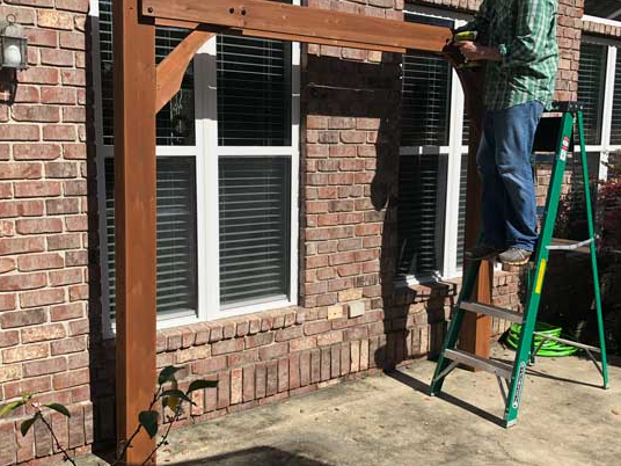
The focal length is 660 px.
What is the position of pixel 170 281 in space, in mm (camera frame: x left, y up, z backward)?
(844, -291, -3978)

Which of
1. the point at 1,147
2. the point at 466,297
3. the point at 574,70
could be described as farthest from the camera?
the point at 574,70

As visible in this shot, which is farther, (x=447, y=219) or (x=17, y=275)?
(x=447, y=219)

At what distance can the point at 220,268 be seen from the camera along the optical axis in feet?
13.7

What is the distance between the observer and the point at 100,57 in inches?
138

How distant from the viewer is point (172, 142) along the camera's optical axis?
3.84 m

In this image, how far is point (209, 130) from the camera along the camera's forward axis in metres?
3.93

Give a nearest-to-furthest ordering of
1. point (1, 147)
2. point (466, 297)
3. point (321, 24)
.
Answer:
1. point (1, 147)
2. point (321, 24)
3. point (466, 297)

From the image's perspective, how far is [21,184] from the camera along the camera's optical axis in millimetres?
3243

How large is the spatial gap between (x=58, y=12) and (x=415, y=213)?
301cm

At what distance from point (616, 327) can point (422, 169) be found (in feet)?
7.96

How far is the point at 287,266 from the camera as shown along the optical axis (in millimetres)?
4492

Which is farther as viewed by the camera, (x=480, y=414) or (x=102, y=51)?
(x=480, y=414)

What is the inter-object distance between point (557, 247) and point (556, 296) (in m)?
2.08

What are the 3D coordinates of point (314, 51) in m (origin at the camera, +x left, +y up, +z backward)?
(-0.03, 1.16, -4.26)

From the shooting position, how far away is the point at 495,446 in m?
3.81

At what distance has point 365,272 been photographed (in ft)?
15.7

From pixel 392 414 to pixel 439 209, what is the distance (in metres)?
1.84

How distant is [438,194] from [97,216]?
111 inches

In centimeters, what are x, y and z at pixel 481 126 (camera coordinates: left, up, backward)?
(-120, 74, -467)

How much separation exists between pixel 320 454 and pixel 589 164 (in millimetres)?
4342

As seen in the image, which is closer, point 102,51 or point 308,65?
point 102,51

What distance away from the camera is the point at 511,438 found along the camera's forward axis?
3.92 metres
